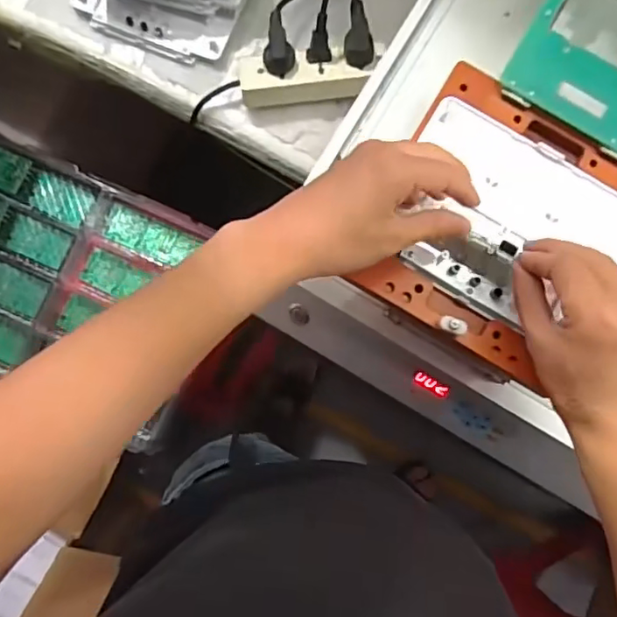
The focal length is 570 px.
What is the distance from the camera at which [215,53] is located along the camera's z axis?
2.199ft

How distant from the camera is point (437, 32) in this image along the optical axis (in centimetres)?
52.8

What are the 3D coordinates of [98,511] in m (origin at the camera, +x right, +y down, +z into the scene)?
(-0.370, 0.358, 0.997)

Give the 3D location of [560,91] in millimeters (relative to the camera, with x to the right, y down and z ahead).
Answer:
(198, -170, 443)

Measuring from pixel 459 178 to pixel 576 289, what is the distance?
10.7 cm

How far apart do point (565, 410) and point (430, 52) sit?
13.67 inches

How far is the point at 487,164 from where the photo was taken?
44.7 cm

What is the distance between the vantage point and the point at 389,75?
0.527 m

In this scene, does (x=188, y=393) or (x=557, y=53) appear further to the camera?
(x=188, y=393)

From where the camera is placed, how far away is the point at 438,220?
1.254ft

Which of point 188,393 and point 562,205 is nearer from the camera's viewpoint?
point 562,205

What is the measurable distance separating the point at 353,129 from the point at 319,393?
0.943m

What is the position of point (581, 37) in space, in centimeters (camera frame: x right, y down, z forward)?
(24.2, -24.0, 50.3)

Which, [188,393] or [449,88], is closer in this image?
[449,88]

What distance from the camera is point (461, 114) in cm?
45.0

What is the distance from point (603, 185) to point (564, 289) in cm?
14.9

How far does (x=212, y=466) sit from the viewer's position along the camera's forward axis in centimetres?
61.8

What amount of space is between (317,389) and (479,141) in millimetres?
1000

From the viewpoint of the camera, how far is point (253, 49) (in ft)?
2.211

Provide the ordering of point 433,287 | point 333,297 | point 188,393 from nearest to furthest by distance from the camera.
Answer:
point 433,287 → point 333,297 → point 188,393

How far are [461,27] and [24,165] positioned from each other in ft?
2.371

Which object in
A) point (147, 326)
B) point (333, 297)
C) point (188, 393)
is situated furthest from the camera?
point (188, 393)

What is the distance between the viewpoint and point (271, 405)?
4.453 ft
